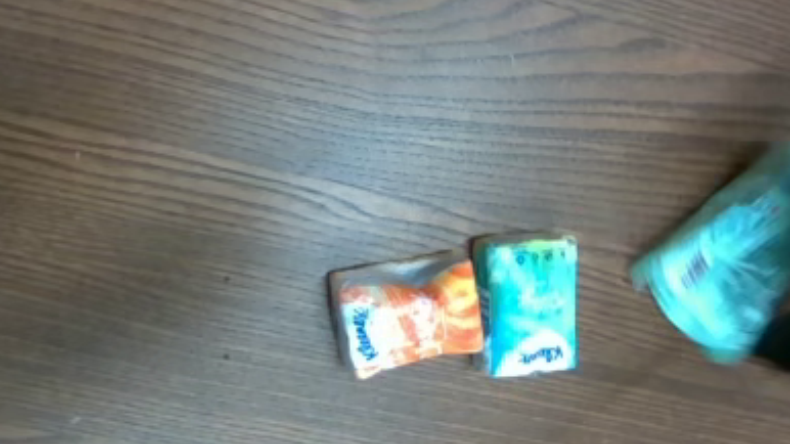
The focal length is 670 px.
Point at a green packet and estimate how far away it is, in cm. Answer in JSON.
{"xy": [522, 260], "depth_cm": 34.9}
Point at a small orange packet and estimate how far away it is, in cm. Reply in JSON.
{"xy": [406, 301], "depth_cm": 34.2}
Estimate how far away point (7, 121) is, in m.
0.331
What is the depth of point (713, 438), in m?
0.415
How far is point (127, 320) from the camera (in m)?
0.352
